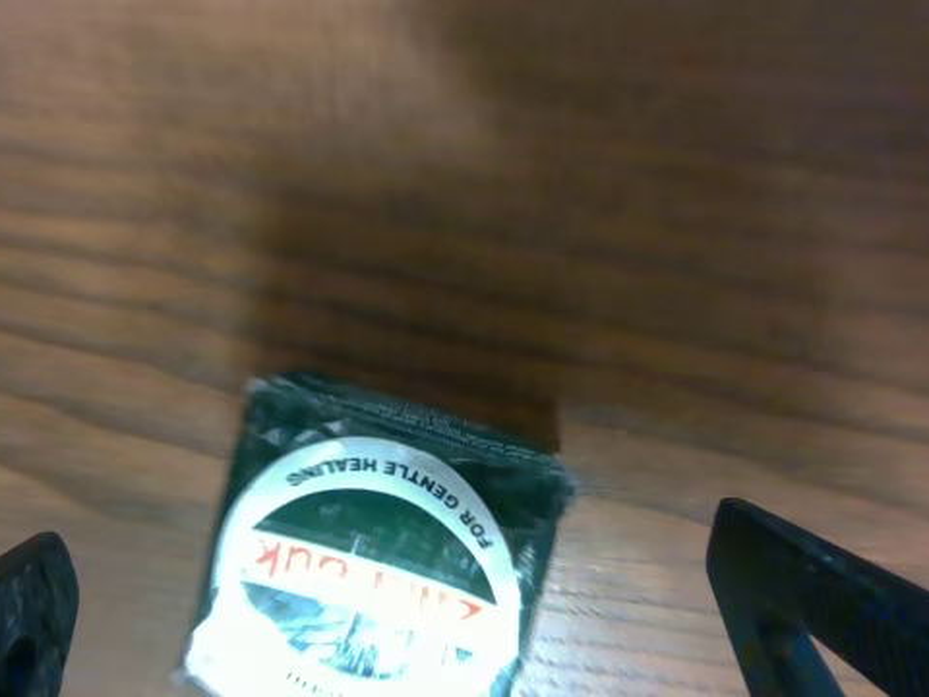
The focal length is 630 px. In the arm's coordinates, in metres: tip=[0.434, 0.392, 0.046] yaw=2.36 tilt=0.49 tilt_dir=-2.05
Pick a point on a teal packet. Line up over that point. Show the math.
Teal packet: pixel (393, 506)
Going straight down, the gripper lands at: (390, 540)
Gap right in the picture ≈ 0.001 m
Gap up in the picture ≈ 0.006 m
Picture right, in the arm's axes = (cos(yaw), sin(yaw)) = (cos(2.36), sin(2.36)) = (-0.710, 0.704)
Picture up, in the arm's axes = (-sin(yaw), cos(yaw)) = (-0.704, -0.710)
Move = gap right * picture right + gap up * picture up = 0.001 * (-0.710, 0.704) + 0.006 * (-0.704, -0.710) = (-0.005, -0.004) m
Goal = tip + move = (0.434, 0.392) + (-0.005, -0.004) = (0.429, 0.388) m
Length of the move = sqrt((-0.005)^2 + (-0.004)^2) = 0.006 m
Lined up before moving (within 0.02 m)? 0.006 < 0.02, so yes
